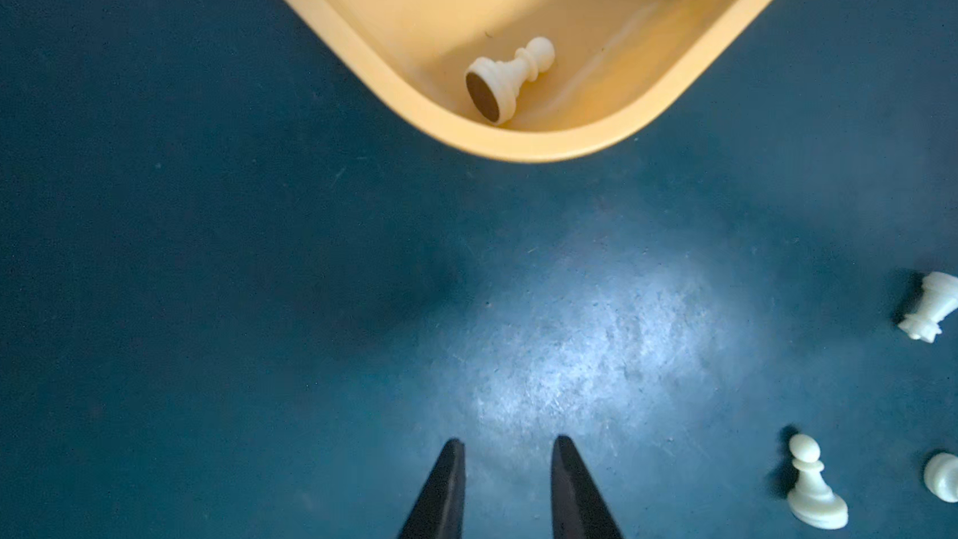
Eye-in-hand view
(1) Please report the distance between the fingertips and the pawn @ (817,506). Measure in cm. Roughly is fine. Digits only.
Solution: 16
